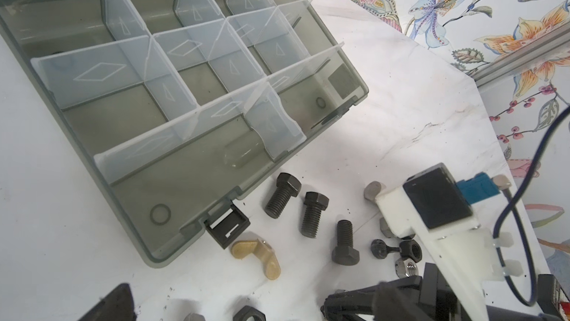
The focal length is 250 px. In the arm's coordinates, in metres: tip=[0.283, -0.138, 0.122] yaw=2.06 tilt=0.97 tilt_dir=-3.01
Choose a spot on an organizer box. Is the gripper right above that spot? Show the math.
Organizer box: pixel (155, 254)
Going straight down, the gripper lands at: (184, 288)
Offset right in the picture ≈ -0.030 m
Offset up in the picture ≈ 0.020 m
Picture right, in the arm's axes = (cos(yaw), sin(yaw)) = (cos(2.06), sin(2.06)) = (-0.470, 0.883)
Picture up, in the arm's axes = (-sin(yaw), cos(yaw)) = (-0.883, -0.470)
Move = offset right * picture right + offset up * picture up = -0.030 * (-0.470, 0.883) + 0.020 * (-0.883, -0.470) = (-0.004, -0.036) m
Target = tip + move = (0.283, -0.138) + (-0.004, -0.036) = (0.279, -0.174) m
Length of the move = sqrt((-0.004)^2 + (-0.036)^2) = 0.036 m
Lined up (within 0.02 m)? 0.036 >= 0.02, so no
